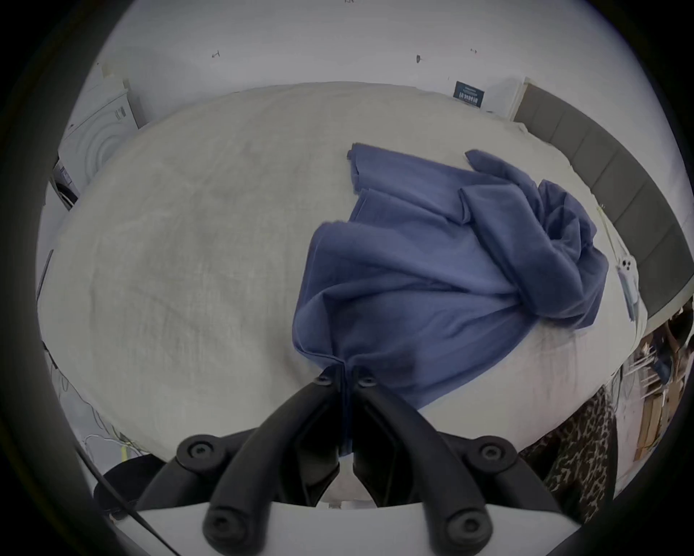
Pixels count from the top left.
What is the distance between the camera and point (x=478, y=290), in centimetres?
About 15.2 centimetres

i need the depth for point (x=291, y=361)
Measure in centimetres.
About 11.9 centimetres

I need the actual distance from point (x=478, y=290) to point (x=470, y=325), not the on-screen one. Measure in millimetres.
About 32 millimetres

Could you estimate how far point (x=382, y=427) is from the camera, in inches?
About 2.4 inches

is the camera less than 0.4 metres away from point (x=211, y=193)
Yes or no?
Yes

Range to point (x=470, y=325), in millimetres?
About 142 millimetres

